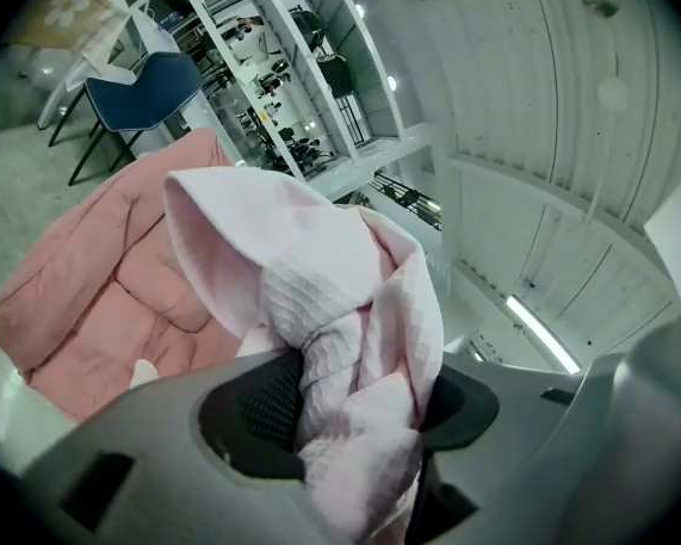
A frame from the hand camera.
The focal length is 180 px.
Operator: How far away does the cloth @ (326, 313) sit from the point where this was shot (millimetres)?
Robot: 97
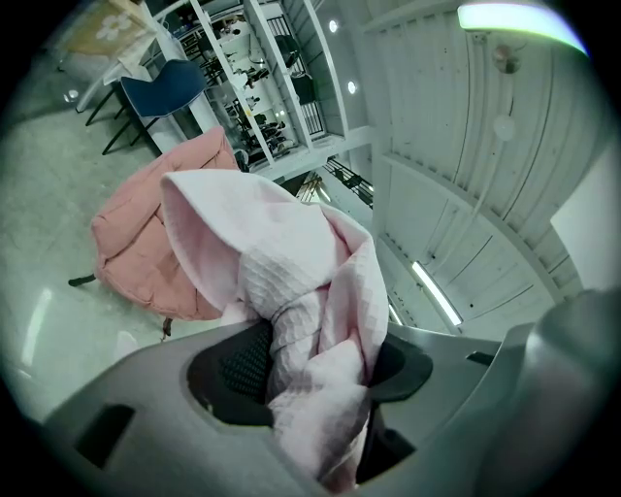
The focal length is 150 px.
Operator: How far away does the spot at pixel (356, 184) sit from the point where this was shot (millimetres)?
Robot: 5543
